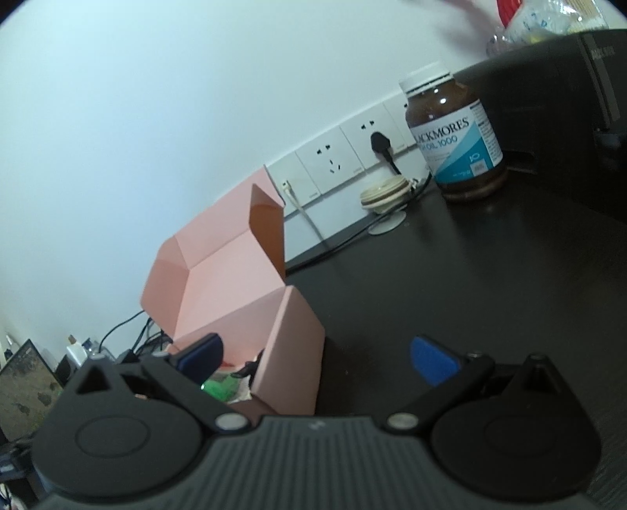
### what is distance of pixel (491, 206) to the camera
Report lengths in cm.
approximately 27 centimetres

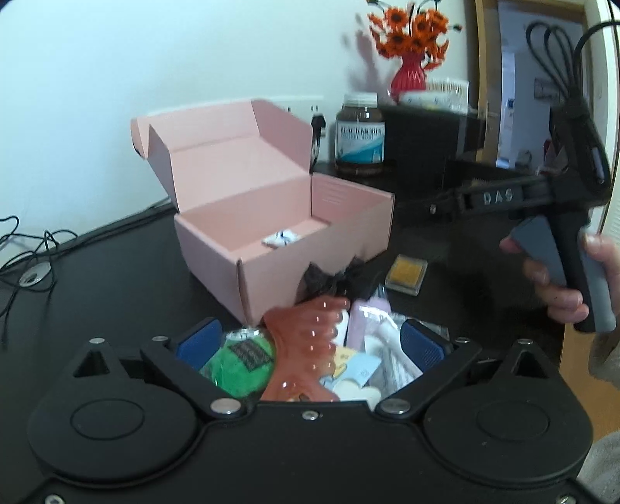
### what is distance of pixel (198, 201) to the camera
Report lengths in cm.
approximately 26 centimetres

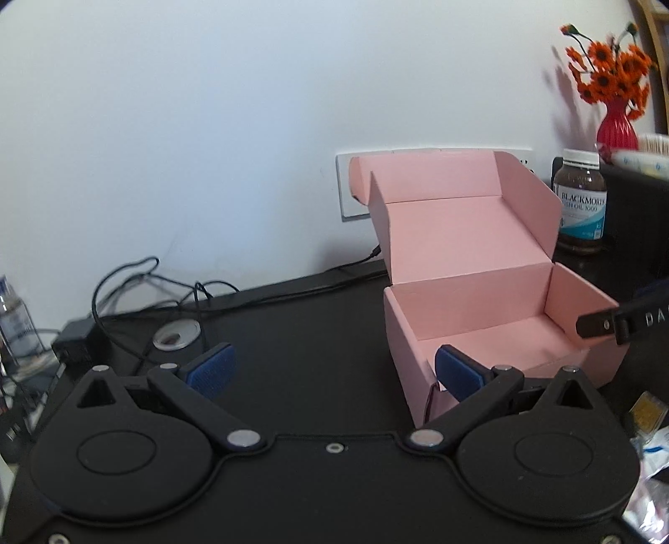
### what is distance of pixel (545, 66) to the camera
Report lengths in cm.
approximately 45 centimetres

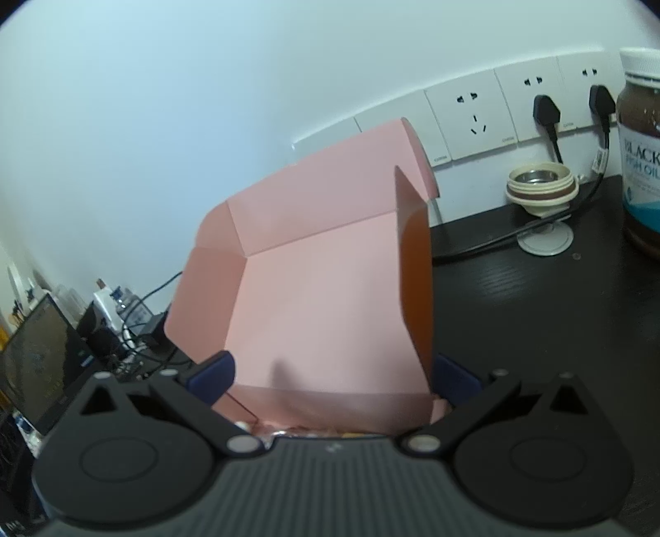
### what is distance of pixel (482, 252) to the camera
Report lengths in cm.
approximately 27 centimetres

